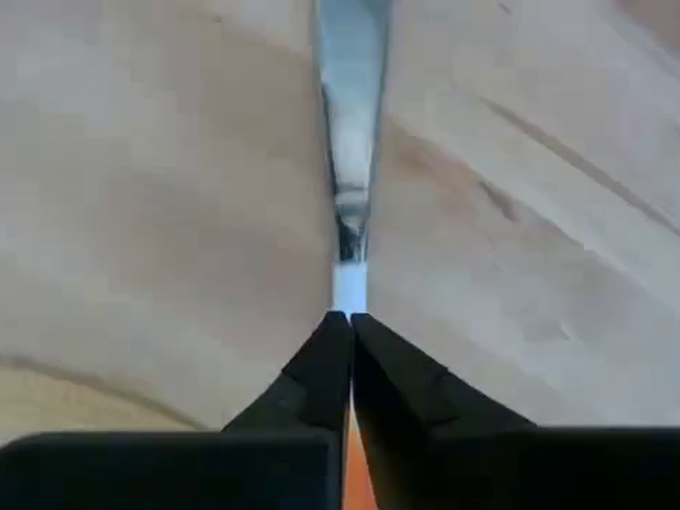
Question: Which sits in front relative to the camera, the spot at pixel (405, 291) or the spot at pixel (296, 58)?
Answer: spot at pixel (296, 58)

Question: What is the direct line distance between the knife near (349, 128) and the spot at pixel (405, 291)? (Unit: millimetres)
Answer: 53

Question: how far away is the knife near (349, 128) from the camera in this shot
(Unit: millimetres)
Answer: 131

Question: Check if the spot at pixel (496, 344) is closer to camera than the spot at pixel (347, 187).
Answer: no

